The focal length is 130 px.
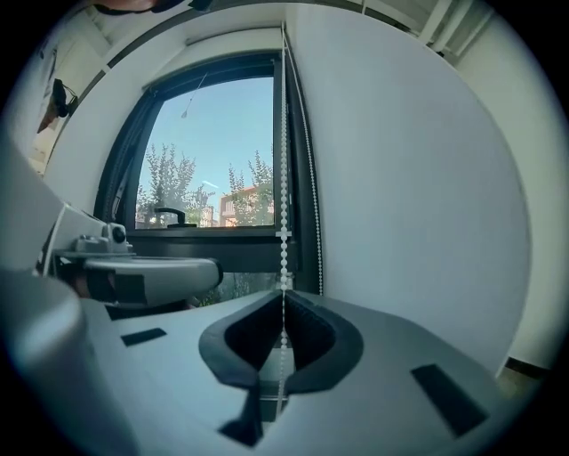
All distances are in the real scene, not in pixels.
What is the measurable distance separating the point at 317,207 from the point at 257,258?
15.9cm

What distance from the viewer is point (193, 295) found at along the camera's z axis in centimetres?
7.9

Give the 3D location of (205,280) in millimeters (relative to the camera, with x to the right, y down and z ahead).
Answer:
(-57, 40, 85)

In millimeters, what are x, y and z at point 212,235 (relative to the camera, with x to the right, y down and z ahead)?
(-154, 20, 264)

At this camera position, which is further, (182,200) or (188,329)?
(182,200)

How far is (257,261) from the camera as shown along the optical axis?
27.0 centimetres

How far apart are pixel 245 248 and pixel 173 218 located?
31.2 cm

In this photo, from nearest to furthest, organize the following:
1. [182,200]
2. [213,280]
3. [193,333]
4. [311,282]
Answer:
1. [193,333]
2. [213,280]
3. [311,282]
4. [182,200]

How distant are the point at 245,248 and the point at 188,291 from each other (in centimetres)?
19.6

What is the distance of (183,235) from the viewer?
0.266 m

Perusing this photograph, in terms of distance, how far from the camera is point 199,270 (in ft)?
0.271

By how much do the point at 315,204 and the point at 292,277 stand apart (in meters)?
0.162

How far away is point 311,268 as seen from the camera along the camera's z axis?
0.808 feet

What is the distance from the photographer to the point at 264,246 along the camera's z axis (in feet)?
0.895

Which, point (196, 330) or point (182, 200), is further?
point (182, 200)

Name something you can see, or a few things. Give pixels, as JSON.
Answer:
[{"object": "white bead chain", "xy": [283, 179]}, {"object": "dark-framed window", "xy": [204, 151]}, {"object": "white wall", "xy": [400, 179]}]

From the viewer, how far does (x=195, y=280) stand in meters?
0.080

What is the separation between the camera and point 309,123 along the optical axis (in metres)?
0.255
